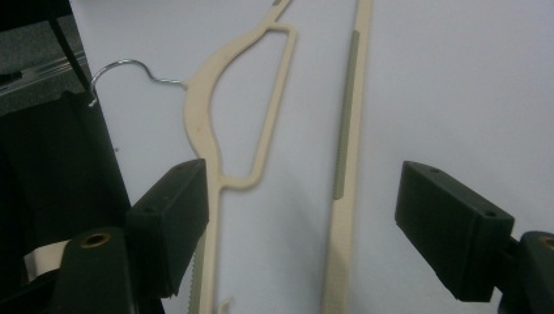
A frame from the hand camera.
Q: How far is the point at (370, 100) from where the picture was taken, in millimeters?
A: I'd estimate 207 millimeters.
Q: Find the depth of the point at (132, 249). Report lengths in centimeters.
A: That's 6.5 centimeters.
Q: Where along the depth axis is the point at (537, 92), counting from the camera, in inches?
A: Somewhere near 8.0 inches.
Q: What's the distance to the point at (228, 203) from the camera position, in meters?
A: The camera is 0.174 meters from the point at (228, 203).
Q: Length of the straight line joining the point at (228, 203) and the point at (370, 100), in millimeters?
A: It's about 125 millimeters.
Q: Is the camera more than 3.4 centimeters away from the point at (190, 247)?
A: yes
